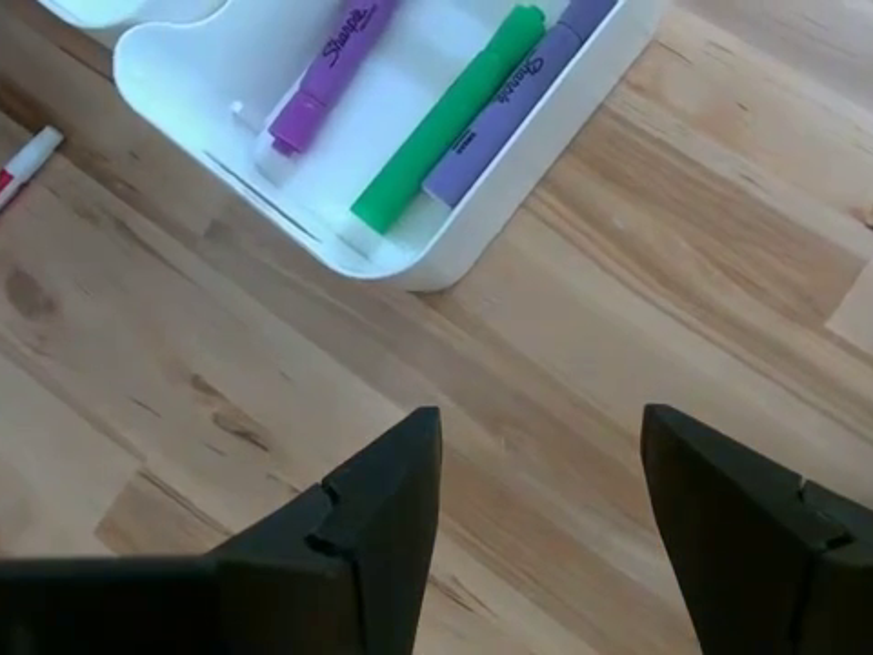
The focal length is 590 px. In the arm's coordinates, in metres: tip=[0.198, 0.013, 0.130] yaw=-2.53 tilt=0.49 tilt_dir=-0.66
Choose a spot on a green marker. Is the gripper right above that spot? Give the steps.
Green marker: pixel (382, 202)
Where the gripper would land: (573, 407)
Error right in the image: about -0.080 m
Error up in the image: about 0.086 m
Image right, in the arm's axes = (cos(yaw), sin(yaw)) = (cos(-2.53), sin(-2.53)) = (-0.819, -0.574)
Image up, in the arm's axes = (-sin(yaw), cos(yaw)) = (0.574, -0.819)
Move = error right * image right + error up * image up = -0.080 * (-0.819, -0.574) + 0.086 * (0.574, -0.819) = (0.115, -0.025) m
Target = tip + move = (0.198, 0.013) + (0.115, -0.025) = (0.313, -0.012) m
Distance to move = sqrt(0.115^2 + (-0.025)^2) = 0.118 m
Lined up (within 0.02 m)? 0.118 >= 0.02, so no
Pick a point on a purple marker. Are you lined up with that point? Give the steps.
Purple marker: pixel (319, 100)
Where the gripper would land: (573, 407)
Error right in the image: about -0.112 m
Error up in the image: about 0.137 m
Image right, in the arm's axes = (cos(yaw), sin(yaw)) = (cos(-2.53), sin(-2.53)) = (-0.819, -0.574)
Image up, in the arm's axes = (-sin(yaw), cos(yaw)) = (0.574, -0.819)
Move = error right * image right + error up * image up = -0.112 * (-0.819, -0.574) + 0.137 * (0.574, -0.819) = (0.170, -0.048) m
Target = tip + move = (0.198, 0.013) + (0.170, -0.048) = (0.368, -0.035) m
Distance to move = sqrt(0.170^2 + (-0.048)^2) = 0.177 m
Lined up (within 0.02 m)? 0.177 >= 0.02, so no
